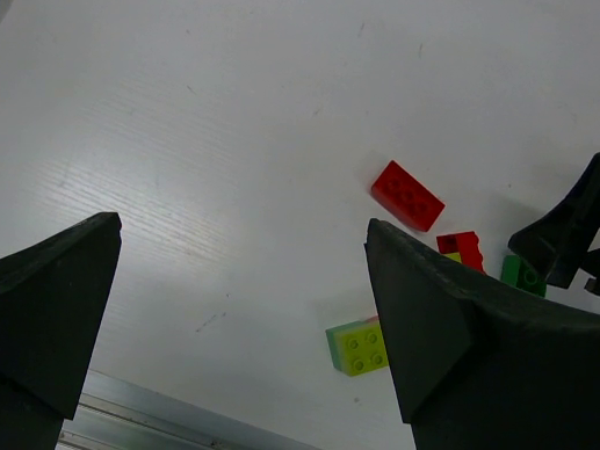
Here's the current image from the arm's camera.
1. If the red lego located at <406, 200> were pushed to the right in the image, would it end up nearer the photo's centre?
no
2. Using screen coordinates where y increases downward, is the dy needed to move a cursor from the red lego located at <406, 200> to the yellow-green lego located at <355, 342> negative or positive?
positive
3. After mirroring the image top-to-bottom, on which side of the gripper, right or left, would the red lego located at <406, 200> sit?
right
4. Suppose the image is mirrored top-to-bottom; is the red lego located at <406, 200> then positioned higher in it than the yellow-green lego located at <355, 342>?
no
